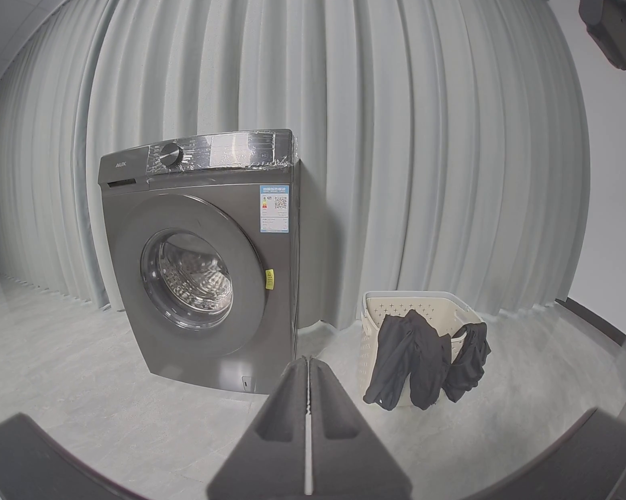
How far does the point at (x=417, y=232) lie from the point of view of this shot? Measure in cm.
The depth is 96.3 cm.
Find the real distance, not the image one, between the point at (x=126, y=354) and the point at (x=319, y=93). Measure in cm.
Roughly 150.5 cm.
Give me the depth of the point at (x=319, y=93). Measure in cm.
It's roughly 77.8 cm from the lens.
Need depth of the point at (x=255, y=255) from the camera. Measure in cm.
Somewhere near 46.2 cm.
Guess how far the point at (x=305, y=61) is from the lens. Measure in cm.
69.6 cm or so.
